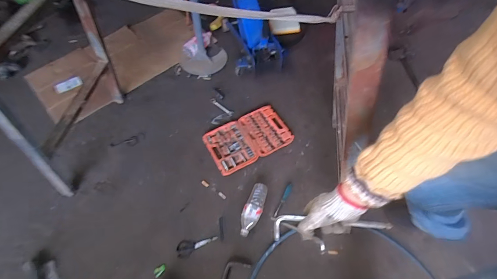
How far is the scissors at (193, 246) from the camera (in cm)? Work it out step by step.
Edges: (178, 257), (217, 235)
Actual size across the view ≈ 17.2 cm
Size in pixels = sqrt((217 - 178)^2 + (257 - 235)^2) = 45 px
Focal length ≈ 280 px
Depth = focal length * actual size / size in pixels = 280 * 17.2 / 45 = 107.0 cm
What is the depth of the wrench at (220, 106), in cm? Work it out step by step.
Edges: (211, 99), (232, 115)
Actual size across the view ≈ 14.1 cm
Size in pixels = sqrt((232 - 211)^2 + (115 - 99)^2) = 26 px
Depth = focal length * actual size / size in pixels = 280 * 14.1 / 26 = 151.8 cm
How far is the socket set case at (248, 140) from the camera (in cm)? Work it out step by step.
Edges: (211, 157), (283, 120)
Actual size across the view ≈ 38.7 cm
Size in pixels = sqrt((283 - 211)^2 + (157 - 120)^2) = 81 px
Depth = focal length * actual size / size in pixels = 280 * 38.7 / 81 = 133.8 cm
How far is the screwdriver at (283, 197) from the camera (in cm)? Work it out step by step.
Edges: (291, 182), (275, 217)
Actual size across the view ≈ 16.5 cm
Size in pixels = sqrt((291 - 275)^2 + (217 - 182)^2) = 38 px
Depth = focal length * actual size / size in pixels = 280 * 16.5 / 38 = 121.6 cm
